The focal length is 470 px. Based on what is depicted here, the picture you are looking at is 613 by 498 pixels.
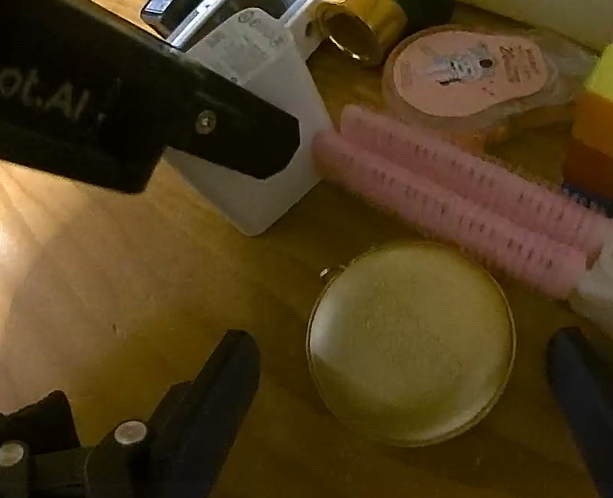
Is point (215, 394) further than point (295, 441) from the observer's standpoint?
No

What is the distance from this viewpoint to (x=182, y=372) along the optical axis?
153mm

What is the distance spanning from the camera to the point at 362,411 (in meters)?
0.11

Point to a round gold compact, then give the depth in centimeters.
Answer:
(410,344), 11.3 centimeters

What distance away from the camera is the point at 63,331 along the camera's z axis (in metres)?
0.18

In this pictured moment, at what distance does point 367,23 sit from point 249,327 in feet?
0.36

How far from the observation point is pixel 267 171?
0.401ft

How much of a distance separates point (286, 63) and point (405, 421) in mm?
96

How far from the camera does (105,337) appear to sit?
0.17 metres

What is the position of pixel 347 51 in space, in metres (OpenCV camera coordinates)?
(0.014, -0.076, 0.169)

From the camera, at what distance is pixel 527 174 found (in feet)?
0.45

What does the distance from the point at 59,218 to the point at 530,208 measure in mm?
199

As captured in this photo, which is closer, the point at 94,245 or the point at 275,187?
the point at 275,187

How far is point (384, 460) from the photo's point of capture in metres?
0.12

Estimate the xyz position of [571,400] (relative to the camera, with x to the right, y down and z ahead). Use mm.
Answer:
(58, 36, 89)

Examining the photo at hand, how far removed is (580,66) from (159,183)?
6.48 inches

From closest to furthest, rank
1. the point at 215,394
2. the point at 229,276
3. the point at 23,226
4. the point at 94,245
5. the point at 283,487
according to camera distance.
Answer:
the point at 215,394 → the point at 283,487 → the point at 229,276 → the point at 94,245 → the point at 23,226

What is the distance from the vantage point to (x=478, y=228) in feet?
0.39
